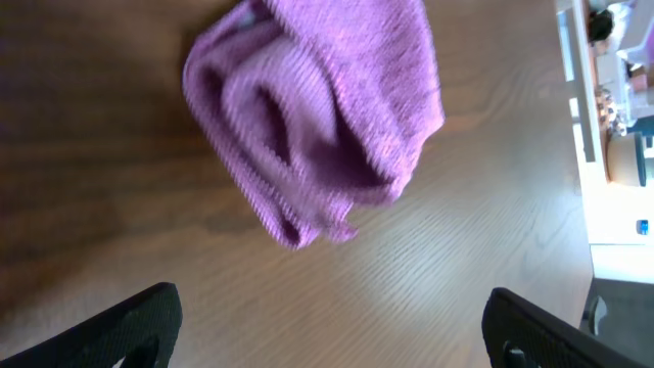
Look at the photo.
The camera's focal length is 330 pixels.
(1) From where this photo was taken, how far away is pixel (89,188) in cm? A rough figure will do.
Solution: 11cm, roughly.
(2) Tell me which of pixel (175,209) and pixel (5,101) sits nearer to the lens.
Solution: Pixel (5,101), by the look of it.
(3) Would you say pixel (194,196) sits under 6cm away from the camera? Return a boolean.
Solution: false
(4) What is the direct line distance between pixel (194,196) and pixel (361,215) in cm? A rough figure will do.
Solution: Close to 10cm.
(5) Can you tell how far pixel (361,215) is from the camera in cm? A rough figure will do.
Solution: Pixel (361,215) sits about 21cm away.
